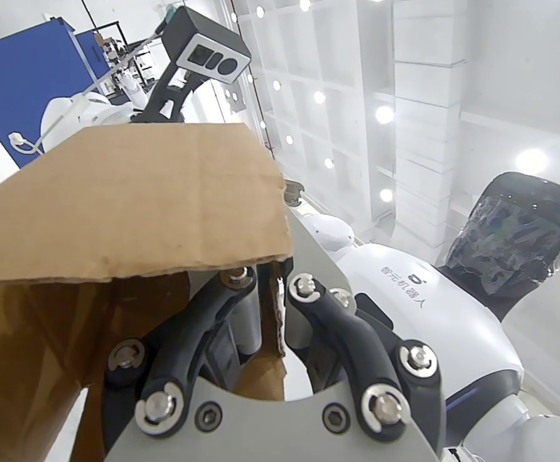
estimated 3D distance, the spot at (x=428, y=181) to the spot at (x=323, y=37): 3.336 metres
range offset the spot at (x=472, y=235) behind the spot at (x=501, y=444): 0.173 metres
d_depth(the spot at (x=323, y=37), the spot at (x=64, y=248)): 5.375 metres
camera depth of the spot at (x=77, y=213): 0.073 metres
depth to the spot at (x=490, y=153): 4.211 metres
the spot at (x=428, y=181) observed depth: 4.973 metres
